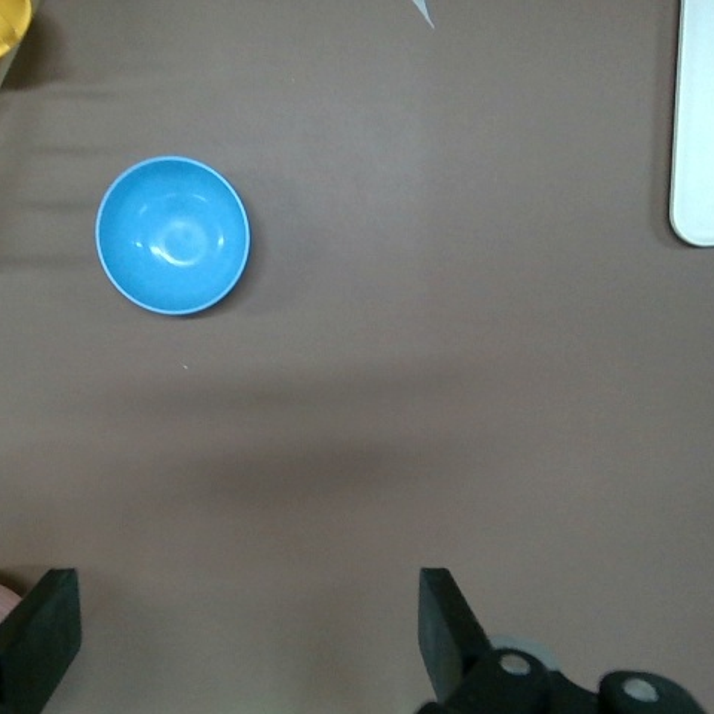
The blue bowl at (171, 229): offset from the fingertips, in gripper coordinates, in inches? 3.8 in to the left / 6.0 in up / 15.0 in forward
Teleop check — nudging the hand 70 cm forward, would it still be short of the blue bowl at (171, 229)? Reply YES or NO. NO
